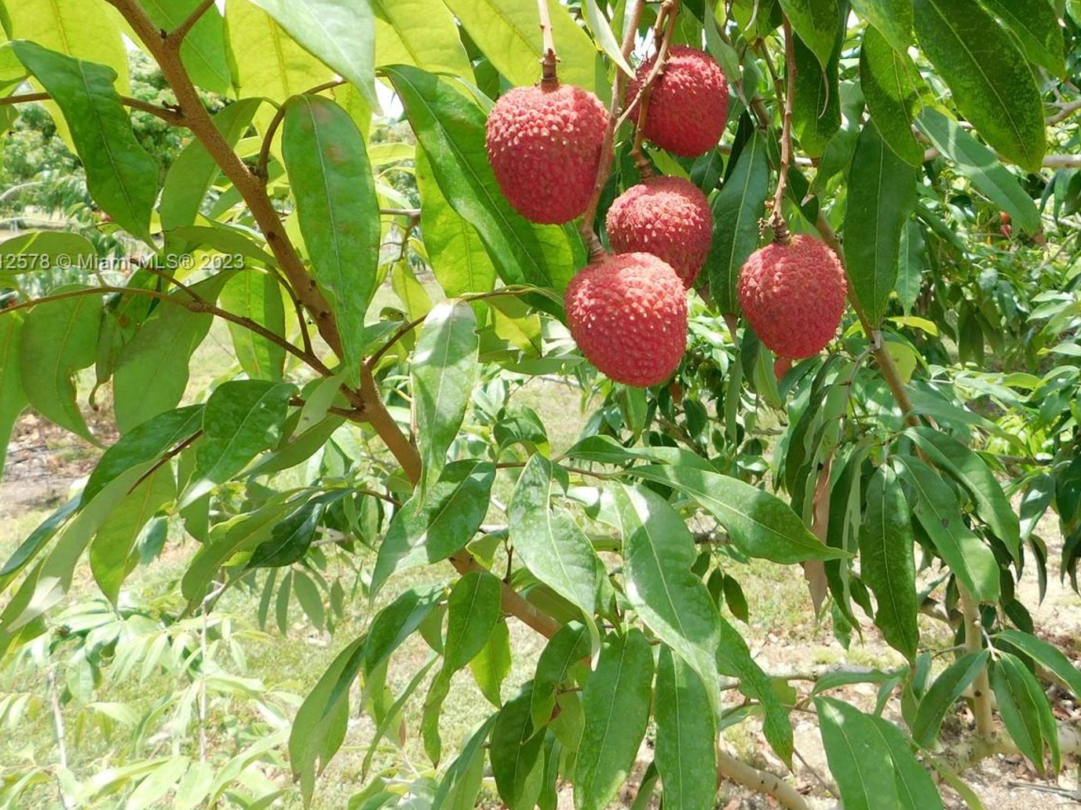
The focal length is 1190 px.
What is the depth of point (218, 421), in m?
0.353
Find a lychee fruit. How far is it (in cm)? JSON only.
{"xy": [545, 150], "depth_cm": 30.7}
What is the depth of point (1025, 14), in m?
0.323
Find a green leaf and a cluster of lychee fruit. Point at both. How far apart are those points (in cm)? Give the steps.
Green leaf: pixel (335, 209), depth ≈ 31.1 cm
Cluster of lychee fruit: pixel (653, 223), depth ≈ 33.9 cm
Difference in the image plane ≈ 8.2 cm
Depth difference = 33.9 - 31.1 = 2.8 cm
Total distance = √(difference in the image plane² + depth difference²) = √(8.2² + 2.8²) = 8.7 cm
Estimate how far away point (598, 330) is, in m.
0.317
